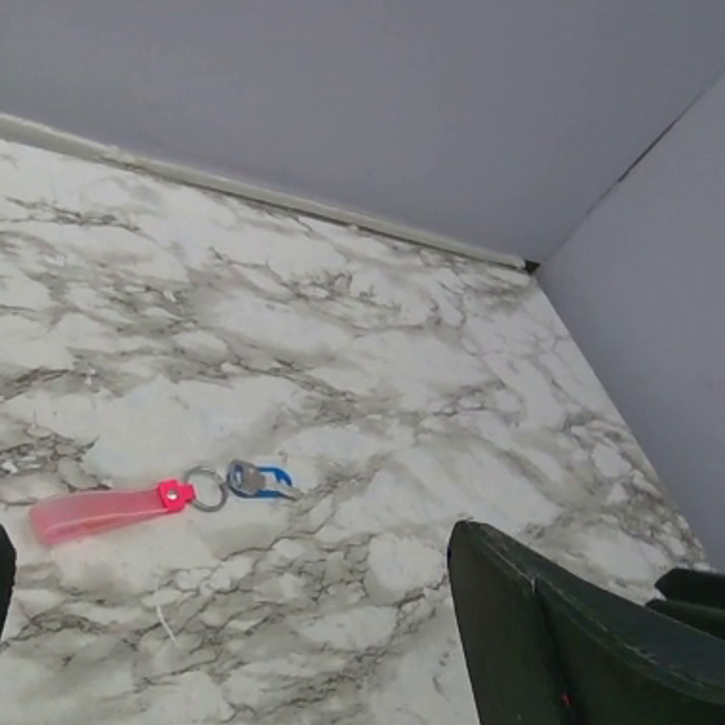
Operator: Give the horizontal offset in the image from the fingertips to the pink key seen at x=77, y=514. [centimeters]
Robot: Looks like 9.1 centimeters left.
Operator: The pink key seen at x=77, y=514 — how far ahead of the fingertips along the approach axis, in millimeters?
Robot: It's 141 millimeters.
